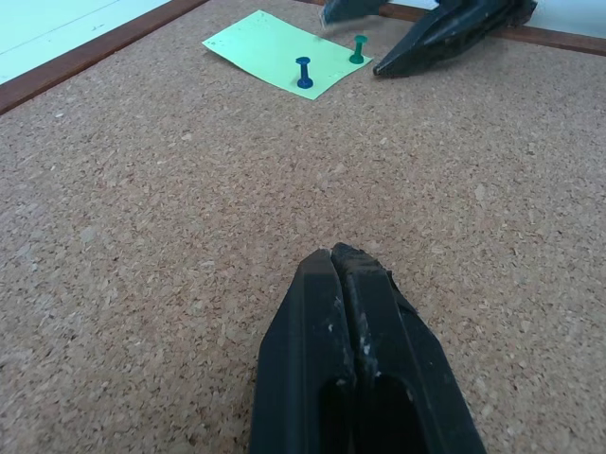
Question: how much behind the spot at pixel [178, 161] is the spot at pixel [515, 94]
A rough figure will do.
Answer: 4 centimetres

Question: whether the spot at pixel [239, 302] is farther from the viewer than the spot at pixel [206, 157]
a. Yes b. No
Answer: b

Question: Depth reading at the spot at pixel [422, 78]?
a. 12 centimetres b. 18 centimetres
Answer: b

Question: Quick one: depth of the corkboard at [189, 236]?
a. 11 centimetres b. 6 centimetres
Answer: a

